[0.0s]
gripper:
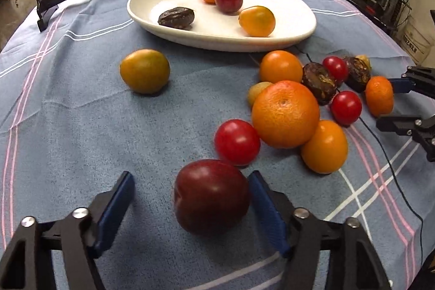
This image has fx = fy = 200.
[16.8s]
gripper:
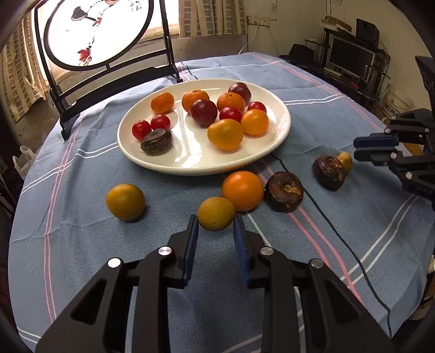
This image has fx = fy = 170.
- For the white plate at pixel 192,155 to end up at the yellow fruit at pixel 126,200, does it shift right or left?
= left
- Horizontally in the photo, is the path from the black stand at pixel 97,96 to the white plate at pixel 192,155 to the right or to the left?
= right
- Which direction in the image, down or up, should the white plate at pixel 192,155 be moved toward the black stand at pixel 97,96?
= up
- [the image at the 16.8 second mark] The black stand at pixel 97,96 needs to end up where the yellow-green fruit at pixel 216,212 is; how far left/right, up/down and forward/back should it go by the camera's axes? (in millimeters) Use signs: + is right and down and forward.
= 321, 247, -216
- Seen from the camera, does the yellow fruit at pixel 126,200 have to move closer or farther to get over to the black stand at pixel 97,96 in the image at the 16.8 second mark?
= farther
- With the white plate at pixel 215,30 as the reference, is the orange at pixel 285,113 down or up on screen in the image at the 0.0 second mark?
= down
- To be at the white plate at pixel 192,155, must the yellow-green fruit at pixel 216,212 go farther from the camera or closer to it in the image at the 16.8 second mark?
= farther
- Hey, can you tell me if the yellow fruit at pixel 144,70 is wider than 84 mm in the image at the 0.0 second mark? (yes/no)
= No.
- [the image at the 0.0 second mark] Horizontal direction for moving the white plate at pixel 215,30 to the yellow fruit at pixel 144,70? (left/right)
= left
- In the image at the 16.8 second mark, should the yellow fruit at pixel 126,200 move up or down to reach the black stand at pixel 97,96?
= up
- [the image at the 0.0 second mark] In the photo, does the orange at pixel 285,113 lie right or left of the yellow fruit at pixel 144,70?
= right
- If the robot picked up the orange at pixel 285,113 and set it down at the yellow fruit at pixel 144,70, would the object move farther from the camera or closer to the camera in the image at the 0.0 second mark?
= farther
